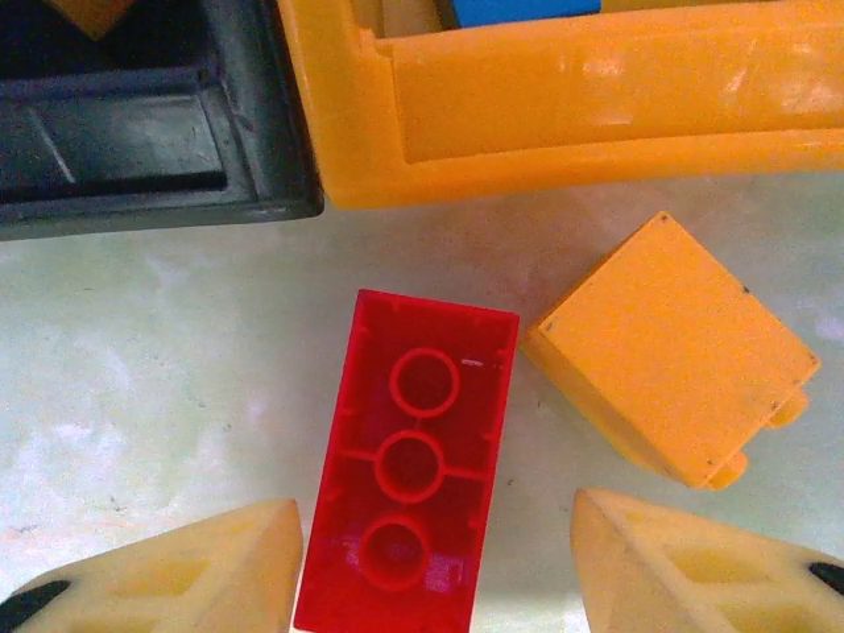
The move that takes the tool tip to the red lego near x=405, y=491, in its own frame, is 0.6cm left, 0.1cm up and 0.6cm forward.
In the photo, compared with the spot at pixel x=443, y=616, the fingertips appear higher.
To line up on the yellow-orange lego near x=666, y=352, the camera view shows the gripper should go up.
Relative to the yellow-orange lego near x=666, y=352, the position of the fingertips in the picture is lower.
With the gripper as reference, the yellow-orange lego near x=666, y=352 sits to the right.
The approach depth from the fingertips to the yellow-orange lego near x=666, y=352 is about 0.9cm.
